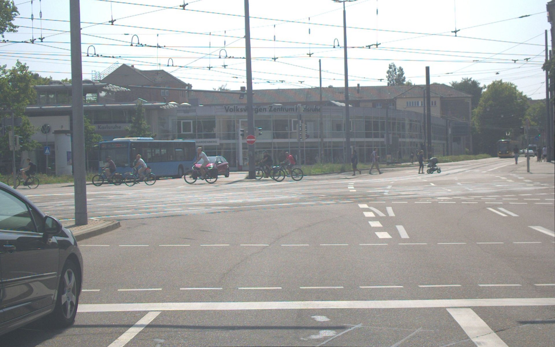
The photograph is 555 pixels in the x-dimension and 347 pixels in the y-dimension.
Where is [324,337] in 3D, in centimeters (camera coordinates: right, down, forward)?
(42, 145, 861)

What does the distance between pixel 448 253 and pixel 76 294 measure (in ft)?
27.4

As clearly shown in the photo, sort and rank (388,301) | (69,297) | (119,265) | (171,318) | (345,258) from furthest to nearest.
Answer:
(345,258)
(119,265)
(388,301)
(171,318)
(69,297)

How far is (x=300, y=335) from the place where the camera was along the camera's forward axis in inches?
339

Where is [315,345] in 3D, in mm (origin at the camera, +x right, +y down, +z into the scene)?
(328, 1429, 8142)

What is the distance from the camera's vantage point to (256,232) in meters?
20.3

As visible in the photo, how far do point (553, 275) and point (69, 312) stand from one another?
6.93 meters

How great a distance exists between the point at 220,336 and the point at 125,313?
1551mm

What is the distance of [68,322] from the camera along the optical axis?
8.73m

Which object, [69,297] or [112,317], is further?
[112,317]

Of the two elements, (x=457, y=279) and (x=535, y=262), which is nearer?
(x=457, y=279)

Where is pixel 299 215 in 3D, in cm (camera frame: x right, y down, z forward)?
(60, 114, 2477)

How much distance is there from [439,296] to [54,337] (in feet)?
14.7

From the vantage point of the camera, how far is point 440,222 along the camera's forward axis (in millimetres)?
22697

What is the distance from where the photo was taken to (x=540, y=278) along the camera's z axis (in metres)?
12.6

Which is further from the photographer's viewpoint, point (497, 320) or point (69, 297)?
point (497, 320)

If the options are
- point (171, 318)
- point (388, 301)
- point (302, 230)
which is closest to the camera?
point (171, 318)

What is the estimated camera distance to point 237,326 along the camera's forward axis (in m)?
9.10

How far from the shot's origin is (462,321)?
9349 mm

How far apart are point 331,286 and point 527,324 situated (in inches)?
122

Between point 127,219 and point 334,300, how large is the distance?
13.8 m

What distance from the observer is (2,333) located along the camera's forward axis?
7.05m

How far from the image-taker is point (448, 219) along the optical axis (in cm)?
2364
